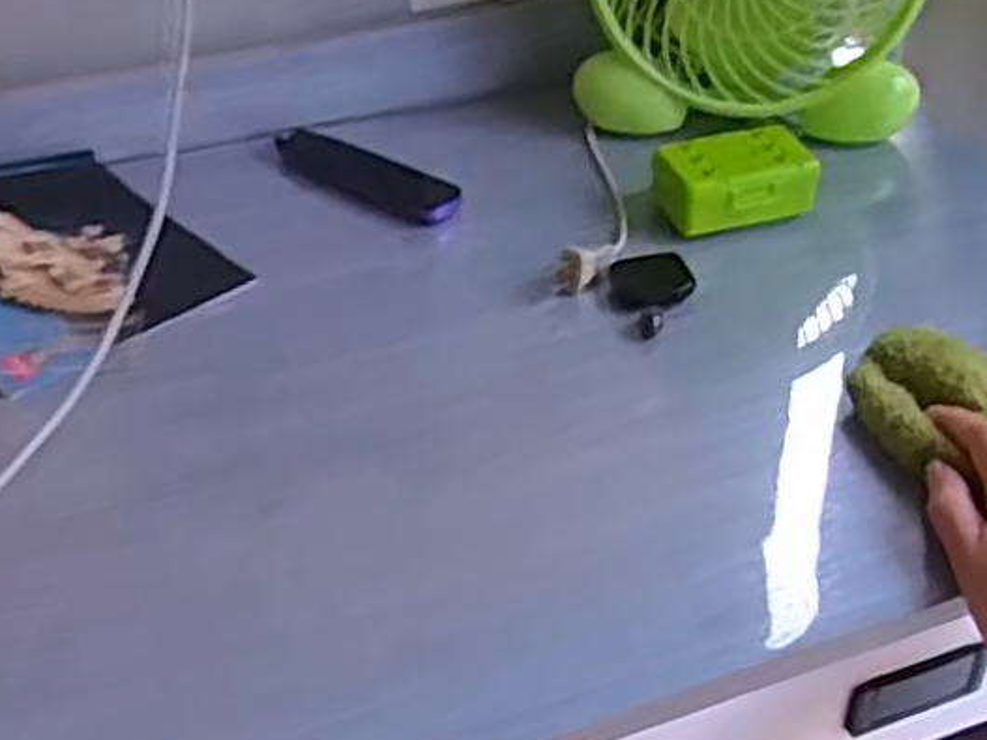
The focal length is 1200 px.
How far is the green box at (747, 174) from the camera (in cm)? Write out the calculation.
Edges: (654, 197), (821, 164)
True size ≈ 10.0 cm
Apparent size = sqrt((821 - 654)^2 + (197 - 164)^2) = 170 px
Distance = focal length * true size / apparent size = 1200 * 10.0 / 170 = 70.6 cm
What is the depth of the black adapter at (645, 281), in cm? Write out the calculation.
Edges: (606, 287), (696, 280)
True size ≈ 5.0 cm
Apparent size = sqrt((696 - 606)^2 + (287 - 280)^2) = 90 px
Distance = focal length * true size / apparent size = 1200 * 5.0 / 90 = 66.7 cm
